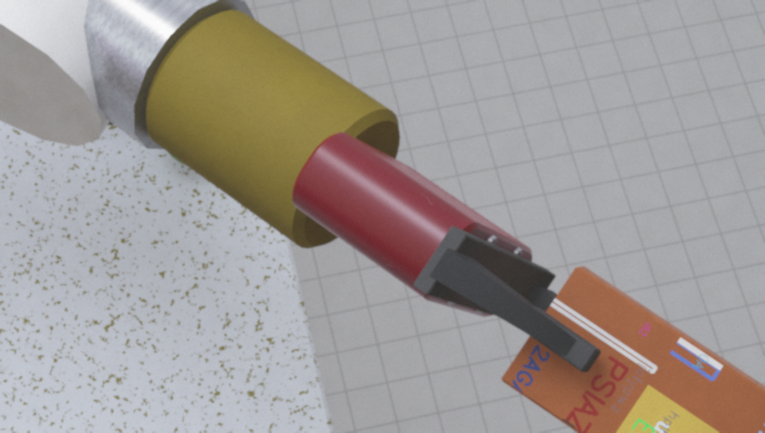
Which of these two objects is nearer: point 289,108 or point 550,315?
point 550,315

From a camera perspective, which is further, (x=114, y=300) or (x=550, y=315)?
(x=114, y=300)

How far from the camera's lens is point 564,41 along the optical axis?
1905mm

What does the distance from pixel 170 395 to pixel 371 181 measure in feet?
1.069

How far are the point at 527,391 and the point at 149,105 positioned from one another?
177 mm

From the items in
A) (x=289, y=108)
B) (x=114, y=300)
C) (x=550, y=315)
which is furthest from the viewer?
(x=114, y=300)

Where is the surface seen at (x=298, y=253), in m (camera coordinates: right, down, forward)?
(-0.092, 0.040, 1.777)

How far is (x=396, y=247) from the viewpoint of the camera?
520 millimetres

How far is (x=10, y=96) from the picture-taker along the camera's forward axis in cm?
62.4

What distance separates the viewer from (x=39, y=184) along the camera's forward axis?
2.852 ft

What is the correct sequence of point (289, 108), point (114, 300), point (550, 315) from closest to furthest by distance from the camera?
point (550, 315), point (289, 108), point (114, 300)

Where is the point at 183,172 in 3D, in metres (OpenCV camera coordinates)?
(-0.107, -0.024, 0.874)

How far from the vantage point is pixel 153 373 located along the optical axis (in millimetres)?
823

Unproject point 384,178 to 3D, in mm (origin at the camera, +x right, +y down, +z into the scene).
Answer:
(1, -12, 527)

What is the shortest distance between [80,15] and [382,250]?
151mm

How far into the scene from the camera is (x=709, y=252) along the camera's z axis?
178.9 cm

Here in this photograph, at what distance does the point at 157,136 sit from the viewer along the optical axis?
0.590 m

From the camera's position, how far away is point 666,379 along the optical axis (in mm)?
501

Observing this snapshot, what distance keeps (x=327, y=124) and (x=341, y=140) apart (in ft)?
0.070

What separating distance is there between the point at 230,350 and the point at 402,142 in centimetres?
102.7

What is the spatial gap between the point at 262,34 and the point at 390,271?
0.364ft

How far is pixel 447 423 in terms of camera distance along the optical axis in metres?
1.694
